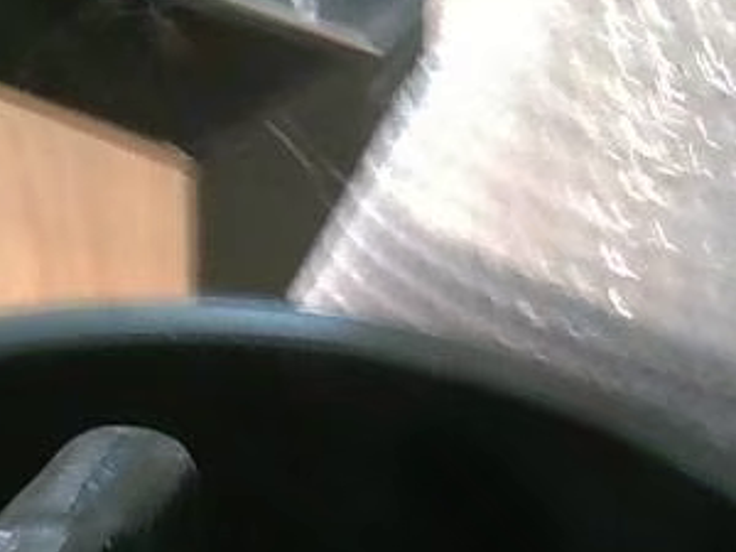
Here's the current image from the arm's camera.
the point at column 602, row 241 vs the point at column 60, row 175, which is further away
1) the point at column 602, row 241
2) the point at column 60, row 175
2

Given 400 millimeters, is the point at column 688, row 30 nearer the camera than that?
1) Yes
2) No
1

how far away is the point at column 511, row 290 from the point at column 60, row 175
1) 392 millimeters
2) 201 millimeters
1

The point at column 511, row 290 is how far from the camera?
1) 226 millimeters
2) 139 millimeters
1

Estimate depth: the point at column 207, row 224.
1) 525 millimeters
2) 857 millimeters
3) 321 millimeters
1

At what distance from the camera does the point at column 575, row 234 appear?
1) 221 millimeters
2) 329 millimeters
1

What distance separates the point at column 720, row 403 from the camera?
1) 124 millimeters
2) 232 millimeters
2

